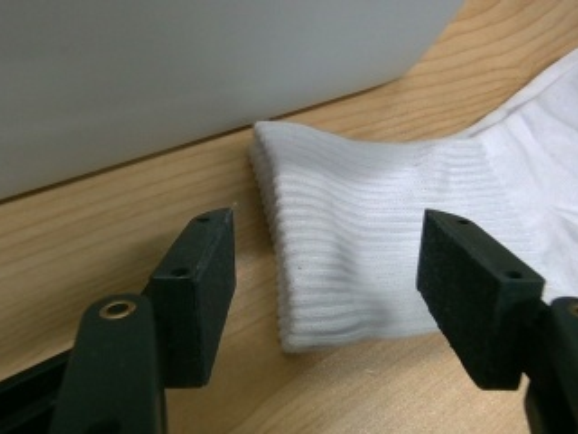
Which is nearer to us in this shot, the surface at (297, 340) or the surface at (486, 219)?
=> the surface at (297, 340)
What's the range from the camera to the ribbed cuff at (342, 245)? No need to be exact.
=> 18 centimeters
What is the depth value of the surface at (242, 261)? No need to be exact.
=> 18 centimeters
